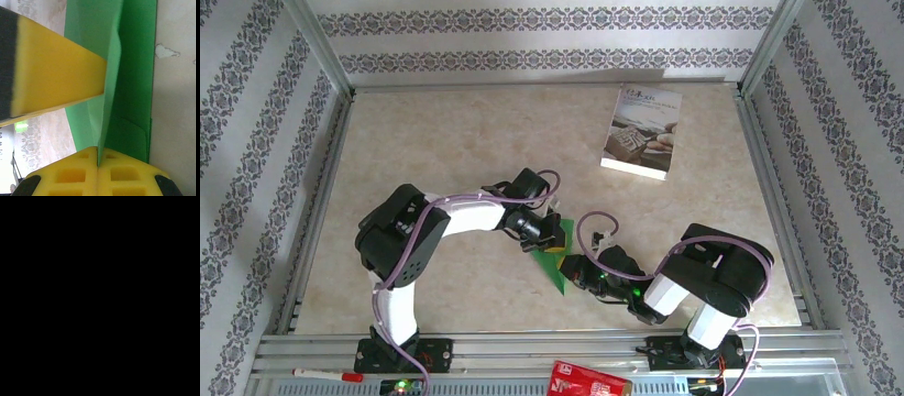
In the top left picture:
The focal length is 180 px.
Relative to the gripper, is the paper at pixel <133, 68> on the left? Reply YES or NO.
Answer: NO.
